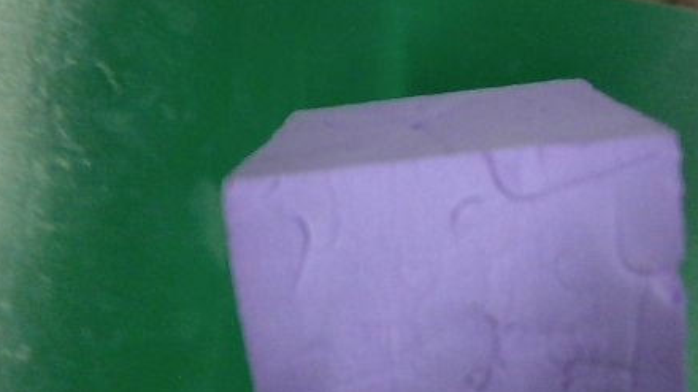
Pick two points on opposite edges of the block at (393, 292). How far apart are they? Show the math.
Actual size ≈ 6.2 cm
Opposite edges: (235, 292), (682, 292)
Size in the image = 682 − 235 = 447 px
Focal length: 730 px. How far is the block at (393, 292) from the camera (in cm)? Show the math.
Distance = focal length × actual size / size in the image = 730 × 6.2 / 447 = 10.1 cm
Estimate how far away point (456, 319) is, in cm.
10.2
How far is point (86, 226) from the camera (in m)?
0.191
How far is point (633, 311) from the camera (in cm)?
10.2
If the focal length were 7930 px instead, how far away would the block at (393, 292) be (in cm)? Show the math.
Distance = focal length × actual size / size in the image = 7930 × 6.2 / 447 = 110.0 cm
